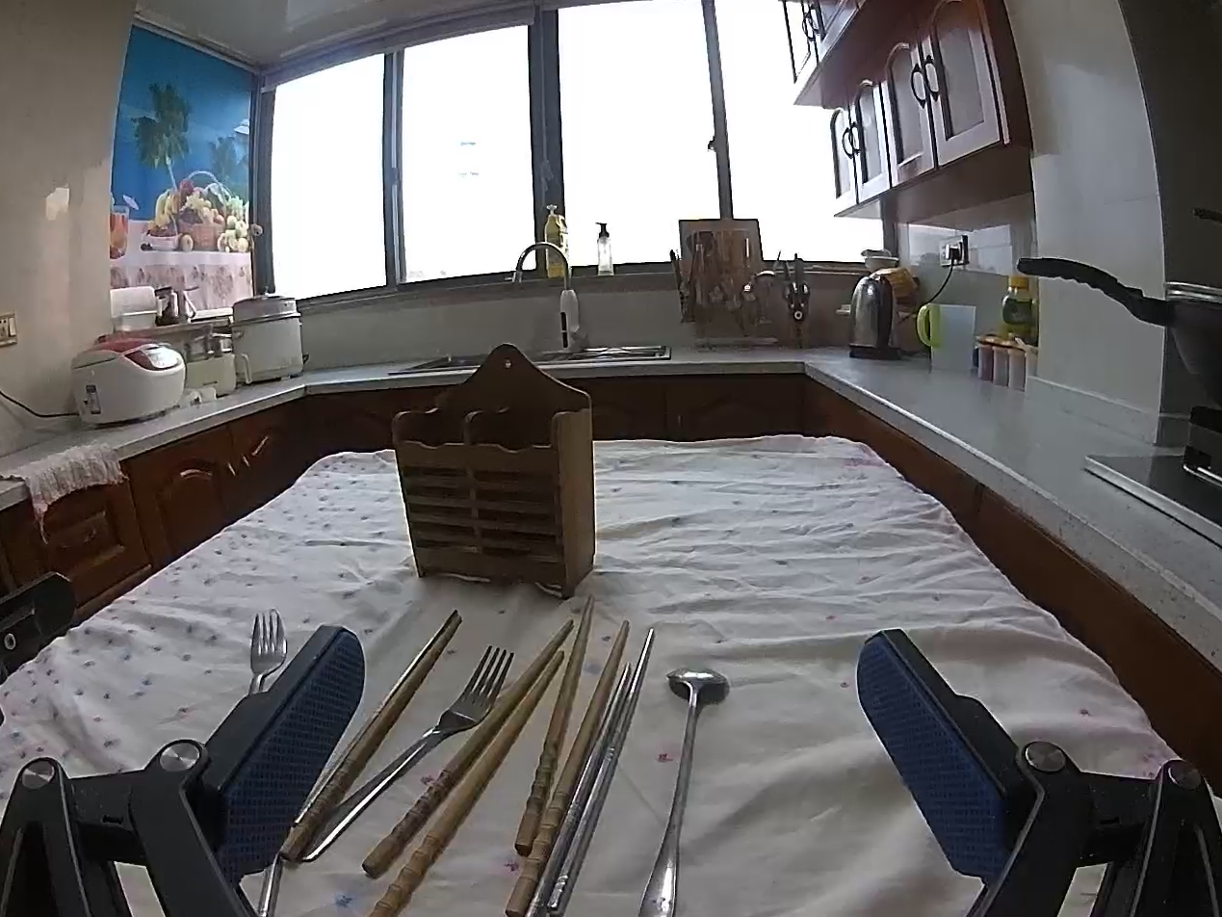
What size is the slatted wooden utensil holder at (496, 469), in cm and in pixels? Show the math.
Physical size ≈ 18.4 cm
Edge pixels: (490, 355), (496, 579)
Size in the image = √((496 − 490)² + (579 − 355)²) = 224 px
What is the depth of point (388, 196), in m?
2.135
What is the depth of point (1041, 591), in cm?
41.0
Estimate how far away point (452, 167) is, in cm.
211.1
